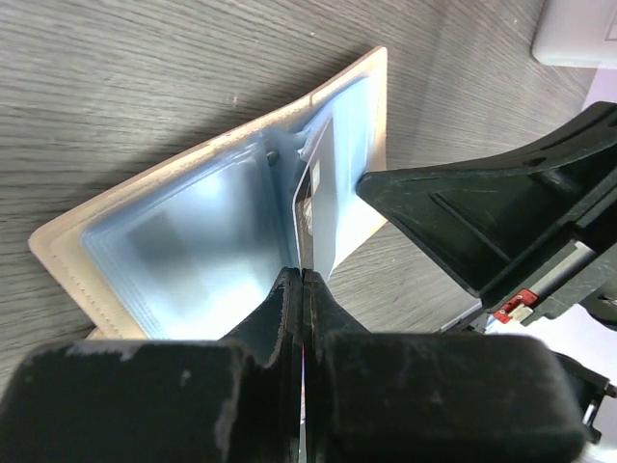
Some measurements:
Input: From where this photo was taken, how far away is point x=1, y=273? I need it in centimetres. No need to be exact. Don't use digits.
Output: ten centimetres
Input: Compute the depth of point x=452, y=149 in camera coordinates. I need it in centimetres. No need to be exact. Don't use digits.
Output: twenty-eight centimetres
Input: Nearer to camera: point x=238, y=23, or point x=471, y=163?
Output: point x=238, y=23
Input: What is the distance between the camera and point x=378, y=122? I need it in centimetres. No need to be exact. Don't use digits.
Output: nineteen centimetres
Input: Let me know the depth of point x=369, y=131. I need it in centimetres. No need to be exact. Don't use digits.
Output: eighteen centimetres
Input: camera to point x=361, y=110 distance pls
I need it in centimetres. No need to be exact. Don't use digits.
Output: seventeen centimetres
